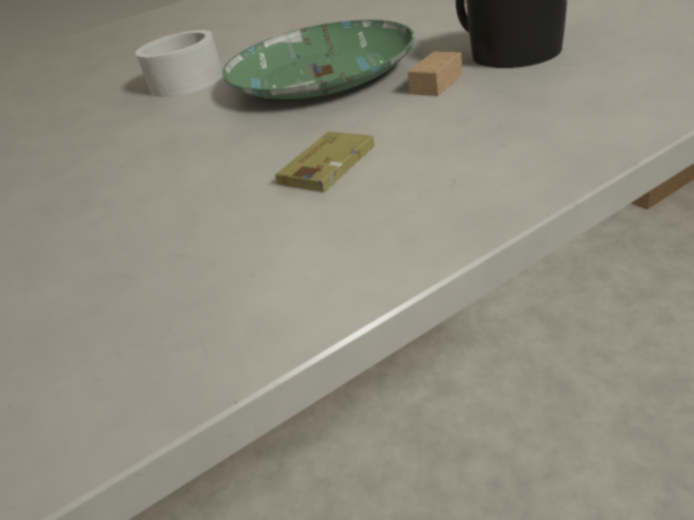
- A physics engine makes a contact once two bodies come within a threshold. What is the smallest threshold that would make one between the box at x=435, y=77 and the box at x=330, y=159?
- 4.1 inches
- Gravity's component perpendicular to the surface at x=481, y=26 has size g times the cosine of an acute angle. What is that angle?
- 87°
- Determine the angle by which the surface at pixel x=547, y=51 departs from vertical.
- 5°
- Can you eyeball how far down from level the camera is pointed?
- 36°
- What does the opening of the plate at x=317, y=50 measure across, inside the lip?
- 8.2 inches
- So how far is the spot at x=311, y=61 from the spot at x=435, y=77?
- 8.2 inches
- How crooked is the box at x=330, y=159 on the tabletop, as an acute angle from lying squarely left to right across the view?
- 58°
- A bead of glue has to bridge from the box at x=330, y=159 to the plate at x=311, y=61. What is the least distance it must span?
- 3.0 inches
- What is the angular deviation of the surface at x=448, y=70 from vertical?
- 1°
